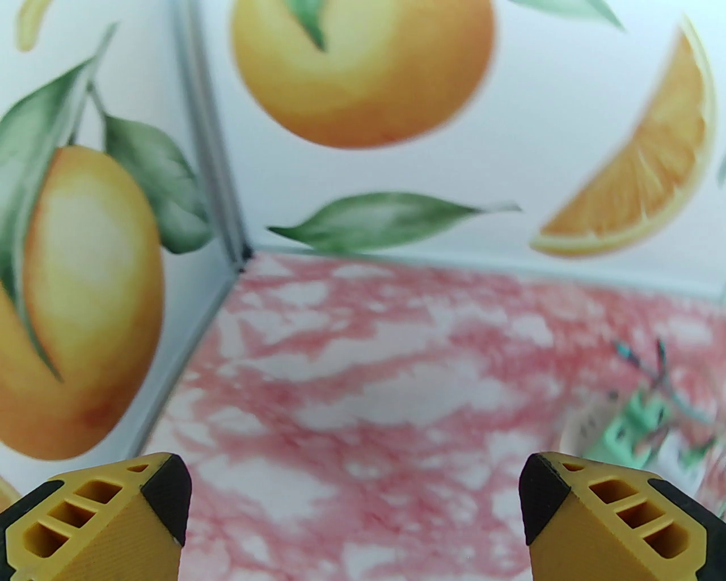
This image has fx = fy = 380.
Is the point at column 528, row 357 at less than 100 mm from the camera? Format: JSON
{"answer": false}

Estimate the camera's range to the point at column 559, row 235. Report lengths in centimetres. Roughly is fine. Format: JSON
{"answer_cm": 41}

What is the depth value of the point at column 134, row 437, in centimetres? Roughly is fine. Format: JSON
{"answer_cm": 34}

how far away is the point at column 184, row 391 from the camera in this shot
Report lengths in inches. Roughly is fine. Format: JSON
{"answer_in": 13}

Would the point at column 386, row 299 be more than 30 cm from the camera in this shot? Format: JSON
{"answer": true}

